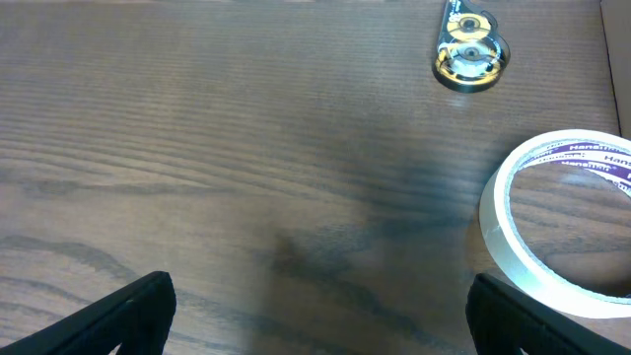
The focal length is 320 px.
### The black-and-yellow correction tape dispenser closer than 30cm to the fingertips? True or false?
true

### The white tape roll closer than 40cm to the fingertips? True or false?
true

